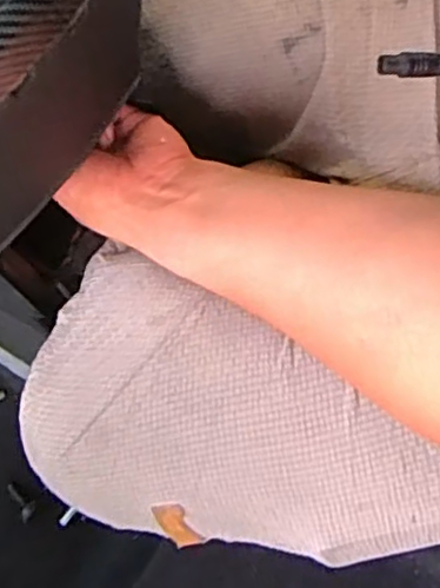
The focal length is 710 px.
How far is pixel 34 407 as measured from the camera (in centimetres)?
44.2

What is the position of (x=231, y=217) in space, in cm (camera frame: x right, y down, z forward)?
(0.6, -4.4, 39.8)

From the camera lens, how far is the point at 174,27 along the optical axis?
0.512 metres

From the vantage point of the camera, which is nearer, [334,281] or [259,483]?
[334,281]

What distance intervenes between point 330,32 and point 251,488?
0.944 ft

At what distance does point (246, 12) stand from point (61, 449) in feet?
1.030

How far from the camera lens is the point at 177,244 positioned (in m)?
0.417

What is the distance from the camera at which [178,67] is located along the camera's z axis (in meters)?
0.523

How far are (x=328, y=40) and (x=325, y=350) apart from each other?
0.215 meters

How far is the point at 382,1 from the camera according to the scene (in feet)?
1.440

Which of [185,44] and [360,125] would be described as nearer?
[360,125]

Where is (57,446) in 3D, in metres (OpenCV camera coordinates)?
(-0.098, 0.090, 0.430)

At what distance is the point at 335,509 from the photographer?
1.357 feet

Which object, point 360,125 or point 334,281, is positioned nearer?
point 334,281

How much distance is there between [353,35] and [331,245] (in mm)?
176

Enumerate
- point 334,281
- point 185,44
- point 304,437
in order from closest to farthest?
point 334,281
point 304,437
point 185,44

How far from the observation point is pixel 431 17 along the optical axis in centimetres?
42.8

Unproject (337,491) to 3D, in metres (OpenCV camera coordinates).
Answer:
(0.065, 0.110, 0.409)

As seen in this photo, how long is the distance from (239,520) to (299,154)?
0.817ft

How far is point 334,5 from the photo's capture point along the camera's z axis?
447 mm

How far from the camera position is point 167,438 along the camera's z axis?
1.345 feet

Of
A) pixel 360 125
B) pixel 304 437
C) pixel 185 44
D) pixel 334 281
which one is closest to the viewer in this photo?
pixel 334 281

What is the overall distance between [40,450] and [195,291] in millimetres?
137
